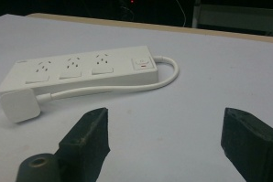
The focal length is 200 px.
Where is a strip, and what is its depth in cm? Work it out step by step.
Pixel: (81, 69)
Edges: (0, 97), (150, 53)
Size in pixels = √((150 - 0)² + (97 - 53)²) = 156 px
Actual size ≈ 20.6 cm
Depth = focal length · actual size / size in pixels = 200 · 20.6 / 156 = 26.4 cm
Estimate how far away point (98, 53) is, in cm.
32.3
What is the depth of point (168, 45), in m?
0.394
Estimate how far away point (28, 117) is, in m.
0.239
